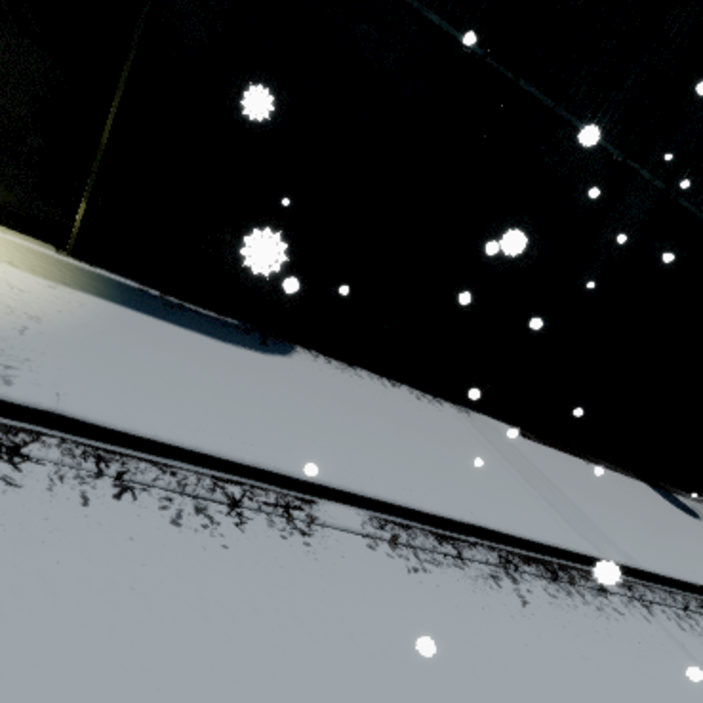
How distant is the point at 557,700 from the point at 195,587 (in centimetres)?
350

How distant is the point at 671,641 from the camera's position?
7.89 m

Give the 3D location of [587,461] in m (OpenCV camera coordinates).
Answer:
(5.01, 2.47, 13.64)

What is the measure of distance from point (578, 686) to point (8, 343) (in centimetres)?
636

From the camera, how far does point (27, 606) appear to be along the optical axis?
3.28m

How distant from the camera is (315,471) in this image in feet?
19.1

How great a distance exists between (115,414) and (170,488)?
0.86 meters

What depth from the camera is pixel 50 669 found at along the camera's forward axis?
9.87 feet

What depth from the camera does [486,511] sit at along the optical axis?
7.92 metres

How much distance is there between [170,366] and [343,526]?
2740 mm

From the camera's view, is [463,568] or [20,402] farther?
[463,568]

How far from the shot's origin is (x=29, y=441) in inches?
183

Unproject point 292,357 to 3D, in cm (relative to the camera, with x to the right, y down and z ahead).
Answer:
(-97, 13, 971)

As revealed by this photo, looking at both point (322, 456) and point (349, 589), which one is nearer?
point (349, 589)

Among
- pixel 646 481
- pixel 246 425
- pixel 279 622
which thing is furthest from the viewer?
pixel 646 481

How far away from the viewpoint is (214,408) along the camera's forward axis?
21.4 feet

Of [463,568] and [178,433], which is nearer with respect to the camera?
[178,433]

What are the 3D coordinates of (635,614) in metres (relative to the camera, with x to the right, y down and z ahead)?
(3.70, 3.49, 8.08)

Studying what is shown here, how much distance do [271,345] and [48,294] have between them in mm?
3564

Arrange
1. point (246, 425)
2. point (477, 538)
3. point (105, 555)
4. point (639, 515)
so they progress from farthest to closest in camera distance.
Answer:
point (639, 515)
point (477, 538)
point (246, 425)
point (105, 555)

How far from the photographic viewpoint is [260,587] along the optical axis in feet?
15.1

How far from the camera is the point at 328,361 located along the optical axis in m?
10.6

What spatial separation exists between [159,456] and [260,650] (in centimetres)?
217
